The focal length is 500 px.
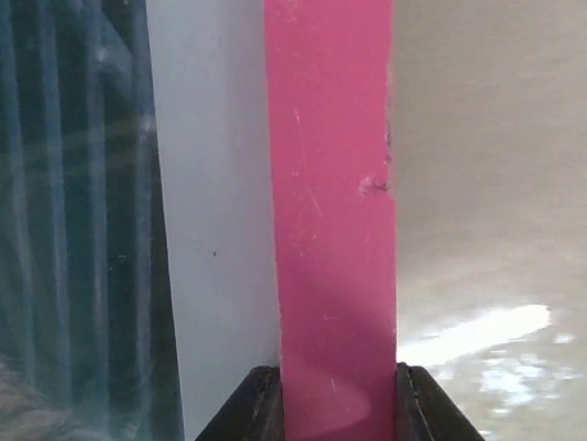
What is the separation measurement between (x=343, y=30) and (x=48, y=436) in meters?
0.11

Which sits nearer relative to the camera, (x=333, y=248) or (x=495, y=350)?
(x=333, y=248)

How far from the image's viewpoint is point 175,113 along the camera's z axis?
0.10 m

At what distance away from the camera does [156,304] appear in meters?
0.11

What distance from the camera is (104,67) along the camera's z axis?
103mm

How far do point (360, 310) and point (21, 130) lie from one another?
0.08 m

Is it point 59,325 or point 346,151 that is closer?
point 346,151

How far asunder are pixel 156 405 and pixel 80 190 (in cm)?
5.0

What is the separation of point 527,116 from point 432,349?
63mm

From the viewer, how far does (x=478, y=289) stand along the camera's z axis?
0.13 metres

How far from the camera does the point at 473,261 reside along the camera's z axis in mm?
125

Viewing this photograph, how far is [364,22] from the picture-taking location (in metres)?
0.07

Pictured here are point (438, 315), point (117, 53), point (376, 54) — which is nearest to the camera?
point (376, 54)

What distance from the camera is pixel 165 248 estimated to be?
0.360 feet

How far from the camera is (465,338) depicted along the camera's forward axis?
12.9 centimetres

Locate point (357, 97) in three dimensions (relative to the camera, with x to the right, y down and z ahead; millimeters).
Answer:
(10, -19, 75)

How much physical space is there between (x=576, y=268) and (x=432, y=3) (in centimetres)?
7.7

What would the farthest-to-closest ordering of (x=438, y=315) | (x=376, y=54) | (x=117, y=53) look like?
(x=438, y=315) > (x=117, y=53) > (x=376, y=54)

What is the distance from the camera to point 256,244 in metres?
0.11

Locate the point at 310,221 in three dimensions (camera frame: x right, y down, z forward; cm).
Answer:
(0.3, 0.0, 7.8)

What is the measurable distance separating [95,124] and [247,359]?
0.06m

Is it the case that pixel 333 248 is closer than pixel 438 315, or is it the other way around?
pixel 333 248

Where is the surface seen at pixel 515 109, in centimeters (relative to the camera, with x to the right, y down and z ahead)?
(5.4, -2.7, 11.7)
